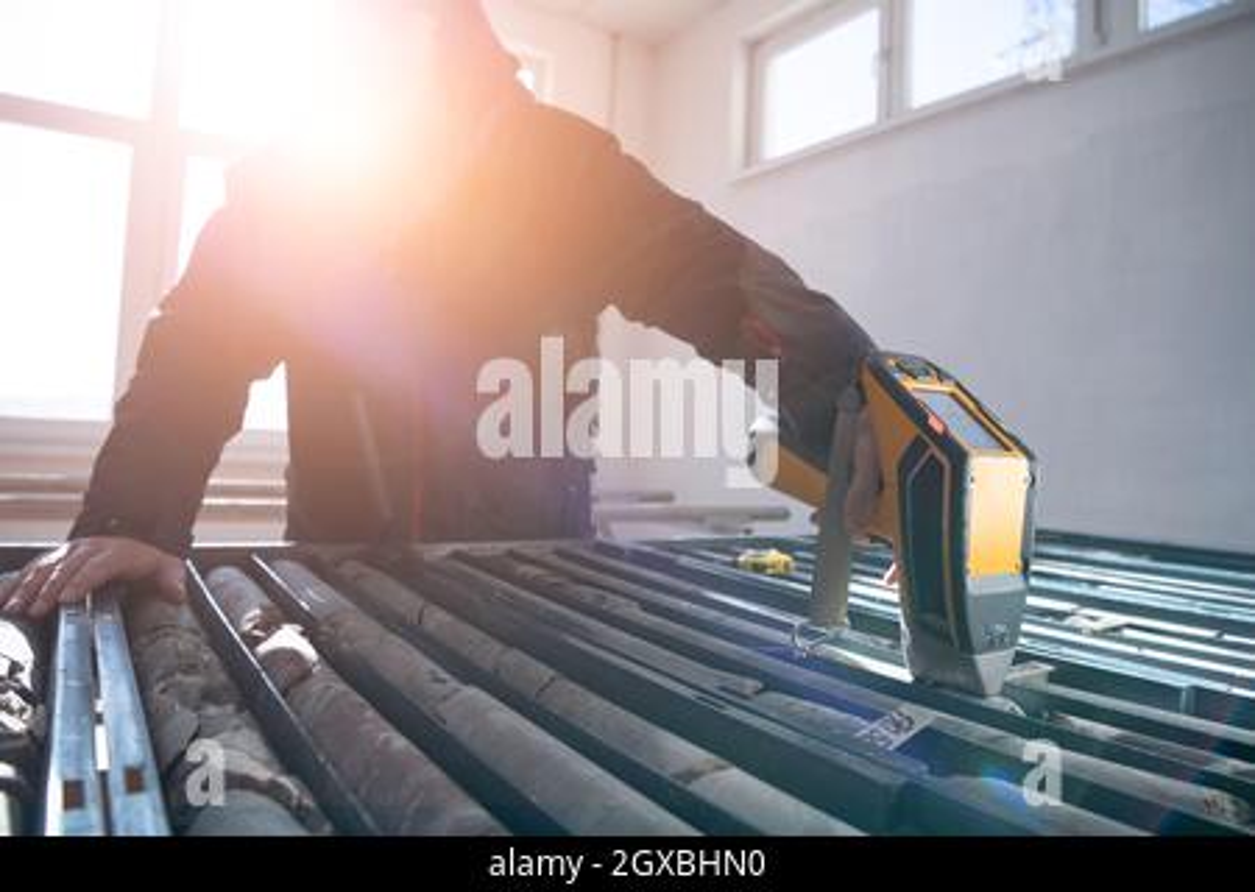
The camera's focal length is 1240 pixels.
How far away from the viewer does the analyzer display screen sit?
0.957m
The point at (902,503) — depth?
0.941m
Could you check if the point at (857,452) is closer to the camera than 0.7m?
no
